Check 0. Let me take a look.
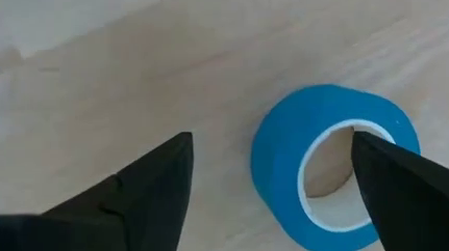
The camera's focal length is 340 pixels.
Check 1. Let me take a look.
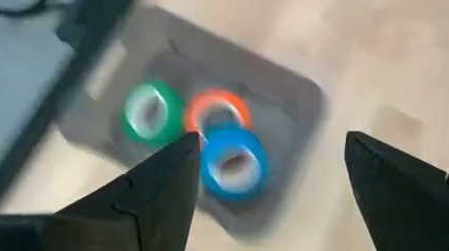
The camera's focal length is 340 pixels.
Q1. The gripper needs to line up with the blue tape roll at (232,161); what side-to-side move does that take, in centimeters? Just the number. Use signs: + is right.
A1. -1.7

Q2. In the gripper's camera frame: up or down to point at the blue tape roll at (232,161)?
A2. down

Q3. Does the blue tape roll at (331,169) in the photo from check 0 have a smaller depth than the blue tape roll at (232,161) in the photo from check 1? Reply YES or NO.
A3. YES

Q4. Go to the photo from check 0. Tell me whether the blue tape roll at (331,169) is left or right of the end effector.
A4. right

